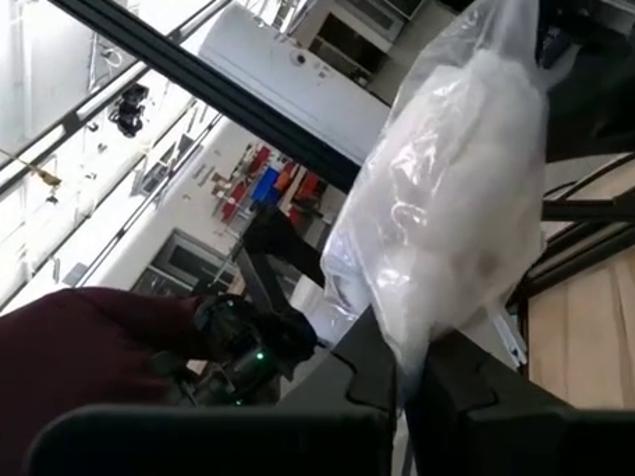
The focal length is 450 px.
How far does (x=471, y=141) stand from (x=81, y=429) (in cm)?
7.7

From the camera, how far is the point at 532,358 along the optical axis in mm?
589

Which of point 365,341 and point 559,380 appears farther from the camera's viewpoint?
point 559,380

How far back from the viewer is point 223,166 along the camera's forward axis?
16.727 feet

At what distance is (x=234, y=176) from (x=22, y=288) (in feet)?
7.596

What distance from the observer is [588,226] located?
0.597 m

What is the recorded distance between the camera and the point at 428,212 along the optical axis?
0.275 feet

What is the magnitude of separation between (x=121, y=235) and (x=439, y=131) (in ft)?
16.928

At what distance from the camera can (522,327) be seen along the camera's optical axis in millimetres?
638

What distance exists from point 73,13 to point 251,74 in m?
3.509

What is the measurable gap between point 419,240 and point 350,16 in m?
5.169

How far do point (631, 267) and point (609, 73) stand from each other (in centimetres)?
49.7

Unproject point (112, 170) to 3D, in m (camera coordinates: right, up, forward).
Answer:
(-2.098, 0.695, 4.804)

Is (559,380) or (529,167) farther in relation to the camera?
(559,380)

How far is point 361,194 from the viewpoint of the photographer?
0.094 meters

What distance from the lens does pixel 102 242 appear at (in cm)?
478.6

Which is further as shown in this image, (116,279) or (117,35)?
(116,279)

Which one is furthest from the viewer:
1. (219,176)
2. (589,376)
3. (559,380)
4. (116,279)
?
(219,176)

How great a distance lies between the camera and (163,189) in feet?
16.306

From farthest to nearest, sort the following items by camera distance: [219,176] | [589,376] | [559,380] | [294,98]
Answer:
[219,176] > [294,98] > [559,380] > [589,376]

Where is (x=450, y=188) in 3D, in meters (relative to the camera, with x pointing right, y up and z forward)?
(0.026, 0.009, 0.085)

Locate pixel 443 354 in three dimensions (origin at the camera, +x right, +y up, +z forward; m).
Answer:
(0.021, -0.019, 0.074)

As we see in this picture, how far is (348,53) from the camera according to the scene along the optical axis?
4826 millimetres
